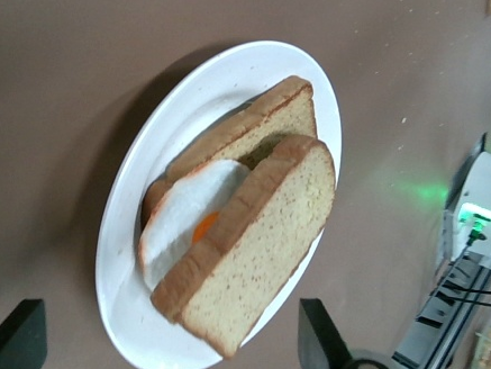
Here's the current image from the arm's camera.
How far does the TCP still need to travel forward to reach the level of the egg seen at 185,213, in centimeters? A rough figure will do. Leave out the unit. 9
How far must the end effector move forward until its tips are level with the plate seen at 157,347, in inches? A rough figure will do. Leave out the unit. 4
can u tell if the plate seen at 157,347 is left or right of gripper left
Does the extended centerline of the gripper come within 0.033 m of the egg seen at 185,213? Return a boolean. true
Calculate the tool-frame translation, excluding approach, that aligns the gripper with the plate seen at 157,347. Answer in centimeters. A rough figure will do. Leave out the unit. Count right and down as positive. -2, 7
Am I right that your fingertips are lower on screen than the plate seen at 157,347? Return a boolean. false
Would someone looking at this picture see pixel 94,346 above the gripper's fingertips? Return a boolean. false
